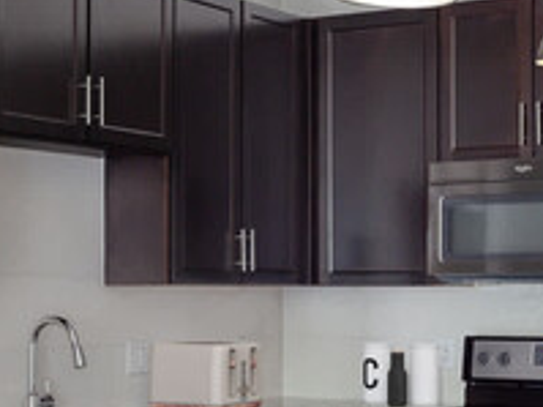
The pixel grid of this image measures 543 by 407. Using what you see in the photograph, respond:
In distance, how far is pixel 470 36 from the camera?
512 cm

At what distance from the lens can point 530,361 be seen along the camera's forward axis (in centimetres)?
514

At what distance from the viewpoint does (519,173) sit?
494 centimetres

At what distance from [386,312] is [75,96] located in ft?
5.87

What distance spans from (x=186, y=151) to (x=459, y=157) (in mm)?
958

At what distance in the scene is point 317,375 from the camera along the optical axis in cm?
577

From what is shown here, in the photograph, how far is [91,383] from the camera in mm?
4878

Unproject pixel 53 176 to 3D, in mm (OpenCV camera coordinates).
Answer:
(-688, -85, 4732)

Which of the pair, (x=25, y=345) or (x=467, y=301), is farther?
(x=467, y=301)

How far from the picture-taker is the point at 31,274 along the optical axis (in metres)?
4.64

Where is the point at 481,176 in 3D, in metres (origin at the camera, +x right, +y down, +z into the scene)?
(0.70, -0.09, 5.00)

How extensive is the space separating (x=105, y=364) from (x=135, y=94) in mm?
943

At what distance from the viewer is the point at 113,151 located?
186 inches

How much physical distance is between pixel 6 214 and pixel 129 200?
49 centimetres

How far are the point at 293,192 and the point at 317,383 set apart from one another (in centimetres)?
86

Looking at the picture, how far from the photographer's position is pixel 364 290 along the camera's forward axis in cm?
568

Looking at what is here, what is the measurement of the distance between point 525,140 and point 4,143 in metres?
1.77

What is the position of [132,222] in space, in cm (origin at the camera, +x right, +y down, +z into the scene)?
(-45, 6, 488)

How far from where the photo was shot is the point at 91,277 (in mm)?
4901
